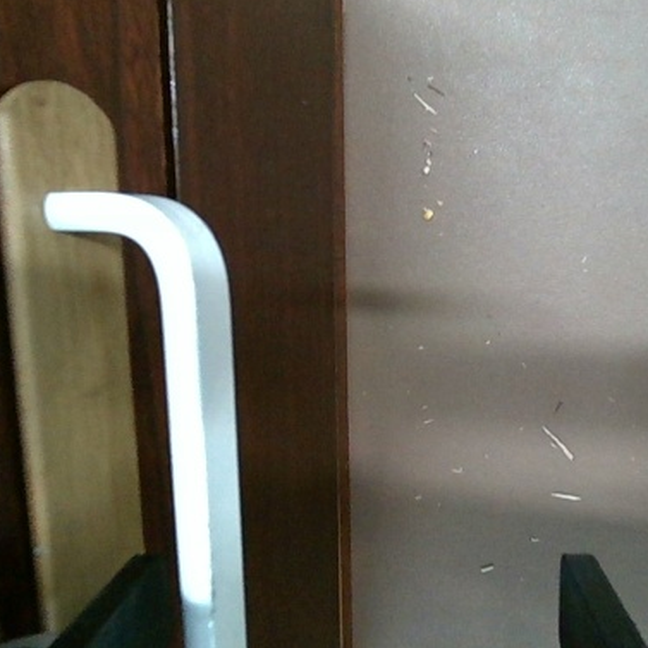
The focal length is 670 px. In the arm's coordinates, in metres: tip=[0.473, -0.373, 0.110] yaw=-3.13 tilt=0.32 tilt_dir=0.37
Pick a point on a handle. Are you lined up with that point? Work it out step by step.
Handle: at (181, 248)
Going straight down, the gripper lands at: (464, 424)
Offset right in the image ≈ -0.020 m
Offset up in the image ≈ 0.085 m
Image right, in the arm's axes = (cos(yaw), sin(yaw)) = (cos(-3.13), sin(-3.13)) = (-1.000, -0.012)
Image up, in the arm's axes = (-sin(yaw), cos(yaw)) = (0.012, -1.000)
Move = offset right · image right + offset up · image up = -0.020 · (-1.000, -0.012) + 0.085 · (0.012, -1.000) = (0.021, -0.085) m
Target = tip + move = (0.473, -0.373) + (0.021, -0.085) = (0.494, -0.458) m
Distance to move = √(0.021² + (-0.085)²) = 0.088 m
Lined up (within 0.02 m)? 0.088 ≥ 0.02, so no
